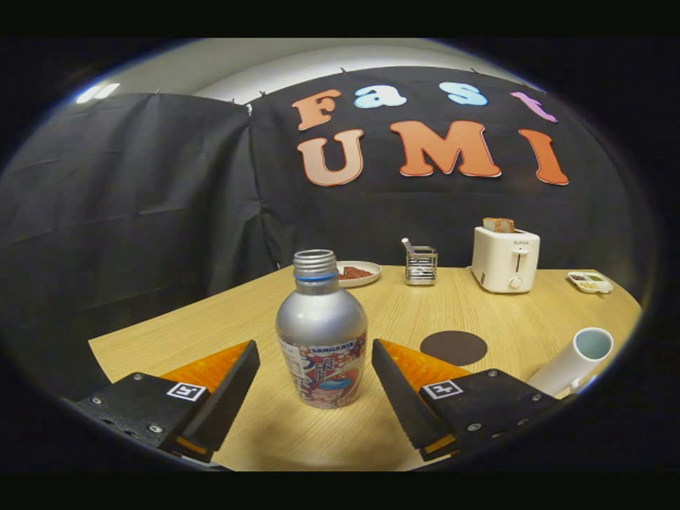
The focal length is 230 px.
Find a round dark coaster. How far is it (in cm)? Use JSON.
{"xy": [453, 348], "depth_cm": 27.2}
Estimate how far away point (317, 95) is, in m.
0.96
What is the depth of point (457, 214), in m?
0.73
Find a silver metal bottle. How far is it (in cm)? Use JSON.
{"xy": [321, 333], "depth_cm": 15.5}
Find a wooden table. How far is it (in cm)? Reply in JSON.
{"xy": [274, 431], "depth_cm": 16.1}
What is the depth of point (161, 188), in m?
0.94
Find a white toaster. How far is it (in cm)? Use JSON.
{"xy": [505, 258], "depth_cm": 38.4}
